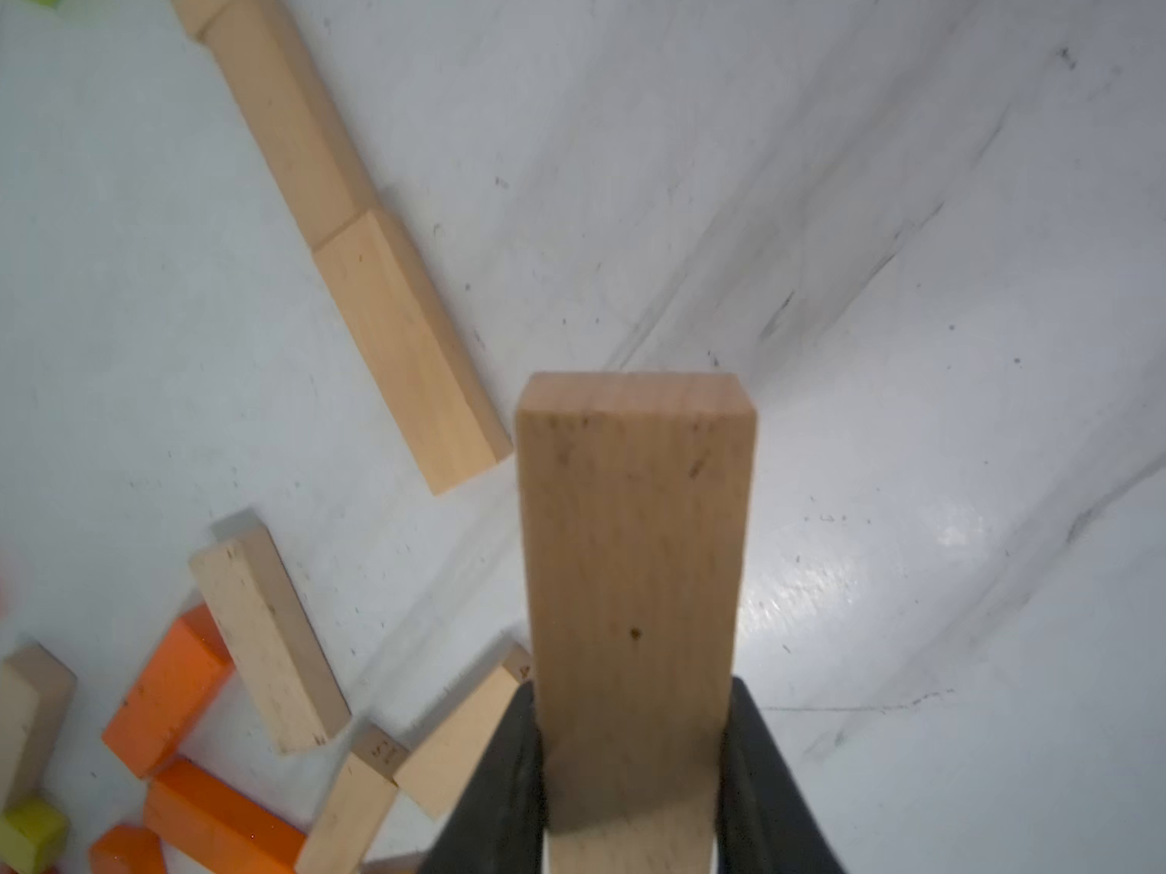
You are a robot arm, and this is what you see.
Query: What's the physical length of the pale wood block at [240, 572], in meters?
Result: 0.086 m
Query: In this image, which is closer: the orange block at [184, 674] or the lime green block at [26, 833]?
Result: the orange block
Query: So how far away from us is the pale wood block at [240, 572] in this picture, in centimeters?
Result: 20.5 cm
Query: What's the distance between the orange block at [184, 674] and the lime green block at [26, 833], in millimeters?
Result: 167 mm
